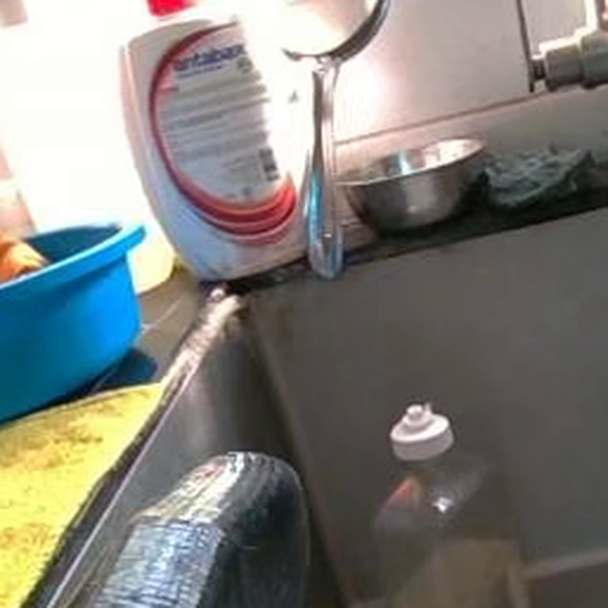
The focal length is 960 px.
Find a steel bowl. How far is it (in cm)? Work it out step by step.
Location: (410, 190)
Edge pixels: (351, 204), (482, 171)
Size in the image = sqrt((482 - 351)^2 + (204 - 171)^2) = 135 px
True size ≈ 7.3 cm
Depth = focal length * true size / size in the image = 960 * 7.3 / 135 = 51.9 cm
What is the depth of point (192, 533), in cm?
7.5
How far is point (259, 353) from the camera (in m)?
0.525
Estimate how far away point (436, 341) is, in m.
0.538
